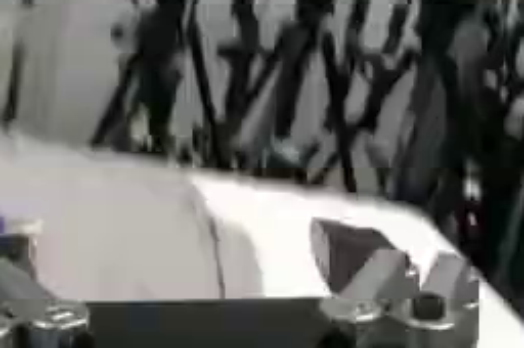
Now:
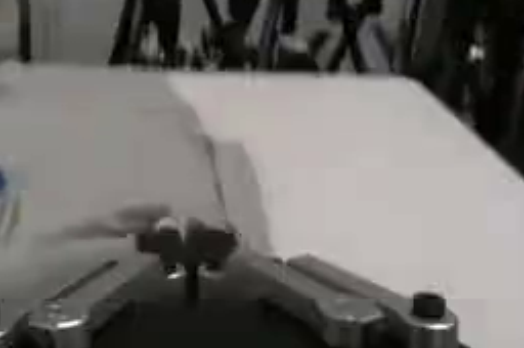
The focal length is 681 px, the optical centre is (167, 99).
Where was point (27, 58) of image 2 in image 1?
[10, 120]
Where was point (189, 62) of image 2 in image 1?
[176, 153]
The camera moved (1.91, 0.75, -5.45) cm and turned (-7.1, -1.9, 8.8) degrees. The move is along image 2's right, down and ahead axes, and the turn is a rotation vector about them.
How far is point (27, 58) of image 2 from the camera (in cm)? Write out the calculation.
Same point in image 1: (10, 120)
Lens distortion: small
With the camera's turn undone = (10, 120) rotated by (7.1, 1.9, -8.8) degrees = (32, 58)
Disparity in x = 32 - 27 = 5 px, too small to triangulate
Depth: about 106.5 cm
